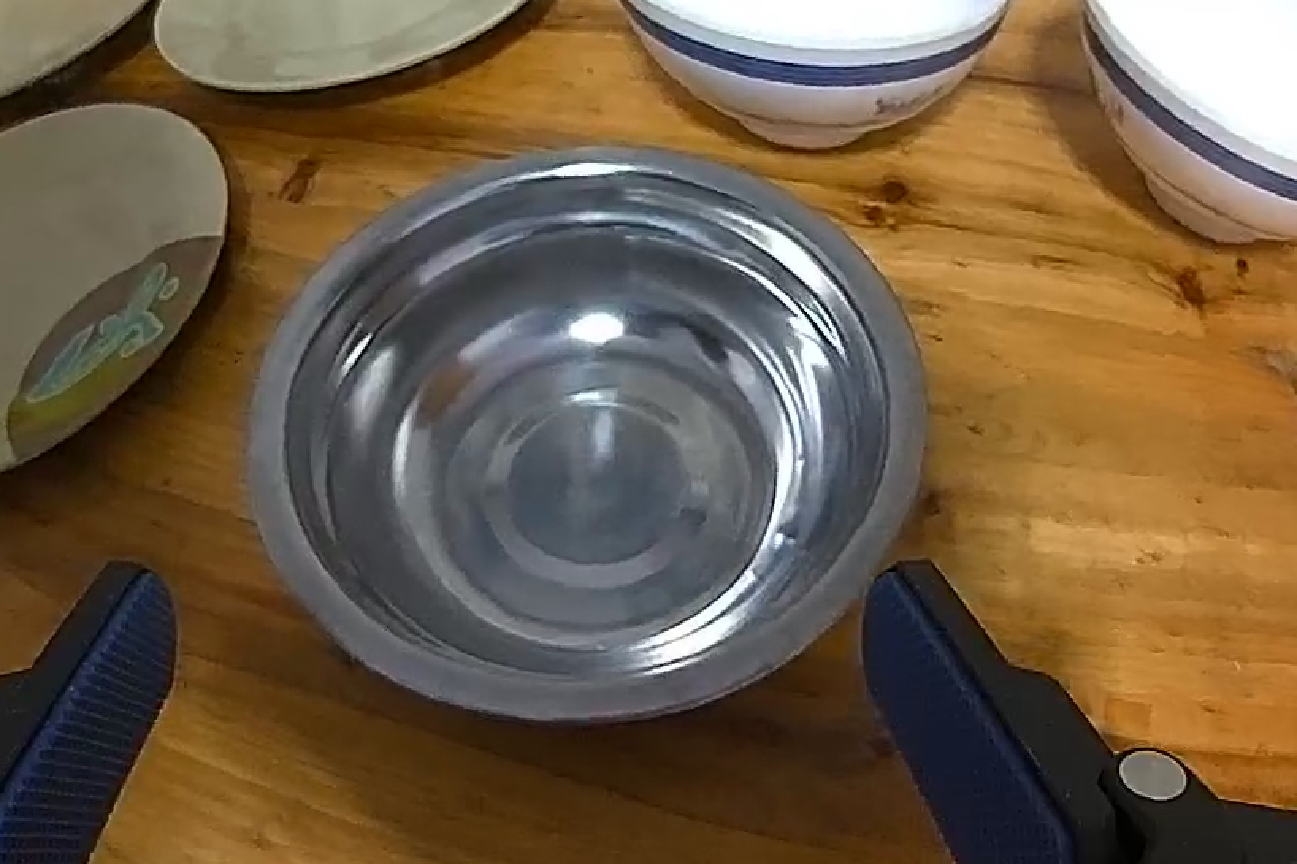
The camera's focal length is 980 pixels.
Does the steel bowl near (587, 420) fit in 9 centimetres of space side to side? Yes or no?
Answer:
no
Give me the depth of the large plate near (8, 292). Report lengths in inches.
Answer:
10.9
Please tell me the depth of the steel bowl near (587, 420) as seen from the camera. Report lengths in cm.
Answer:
22.1
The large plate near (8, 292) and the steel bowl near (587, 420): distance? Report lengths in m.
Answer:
0.185
